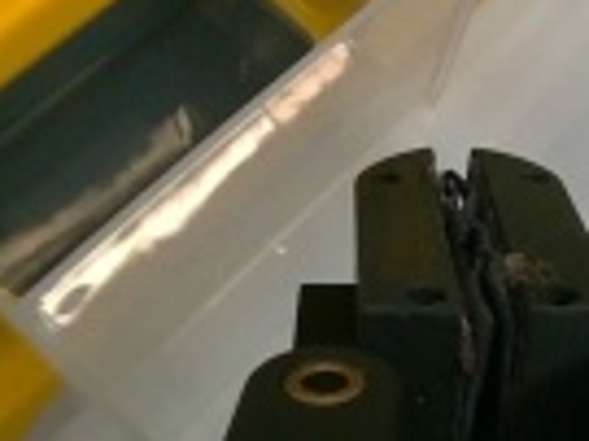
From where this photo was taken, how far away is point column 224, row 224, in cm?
Around 19.0 centimeters.
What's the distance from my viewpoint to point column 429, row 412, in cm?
It's 8.0 centimeters away.
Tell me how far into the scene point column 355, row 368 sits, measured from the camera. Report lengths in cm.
The depth is 7.4 centimeters.
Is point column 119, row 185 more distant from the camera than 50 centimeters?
No
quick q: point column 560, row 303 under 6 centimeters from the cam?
No
